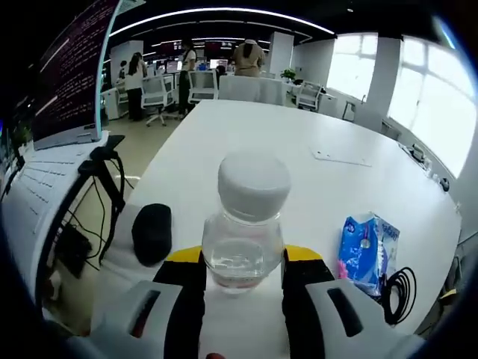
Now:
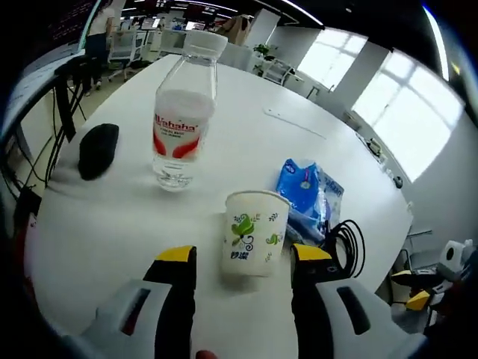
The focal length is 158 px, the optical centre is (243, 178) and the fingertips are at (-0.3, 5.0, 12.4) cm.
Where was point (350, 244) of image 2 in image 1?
[403, 287]
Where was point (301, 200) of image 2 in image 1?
[362, 263]
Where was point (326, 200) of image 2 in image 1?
[384, 250]
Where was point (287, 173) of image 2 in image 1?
[347, 233]
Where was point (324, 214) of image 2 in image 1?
[382, 266]
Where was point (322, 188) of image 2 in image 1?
[380, 239]
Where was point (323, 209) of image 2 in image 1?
[381, 262]
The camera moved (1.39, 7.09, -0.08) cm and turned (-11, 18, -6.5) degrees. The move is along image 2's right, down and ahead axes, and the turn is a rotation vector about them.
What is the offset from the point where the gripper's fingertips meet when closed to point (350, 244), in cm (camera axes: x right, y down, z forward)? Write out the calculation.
In image 1: (403, 287)
Lens distortion: too large to triangulate
Estimated depth ≈ 23.2 cm
Right of the camera ≈ 20.5 cm
Down from the camera ≈ 12.8 cm
Offset = (right, down, depth) − fingertips = (20.5, 12.8, 23.2) − (-0.3, 5.0, 12.4) = (20.8, 7.8, 10.8) cm
If I closed now, would that point be between the fingertips? no
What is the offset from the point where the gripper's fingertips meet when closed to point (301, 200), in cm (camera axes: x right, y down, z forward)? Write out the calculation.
In image 1: (362, 263)
Lens distortion: too large to triangulate
Estimated depth ≈ 22.9 cm
Right of the camera ≈ 8.8 cm
Down from the camera ≈ 3.5 cm
Offset = (right, down, depth) − fingertips = (8.8, 3.5, 22.9) − (-0.3, 5.0, 12.4) = (9.1, -1.5, 10.5) cm
If I closed now, would that point be between the fingertips? no
